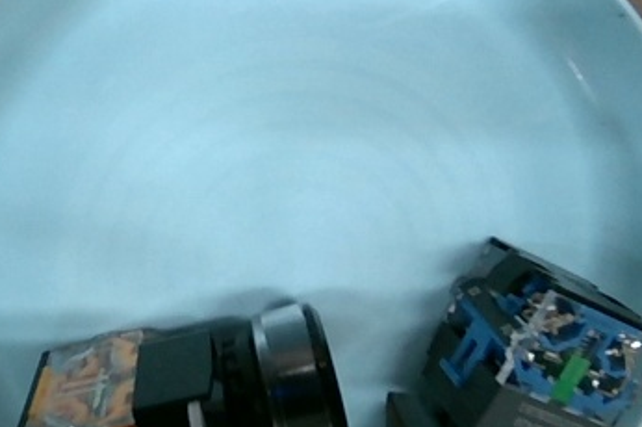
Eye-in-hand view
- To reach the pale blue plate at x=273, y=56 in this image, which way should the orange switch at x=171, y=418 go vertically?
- Up
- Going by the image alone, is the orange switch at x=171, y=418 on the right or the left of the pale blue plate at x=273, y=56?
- Left
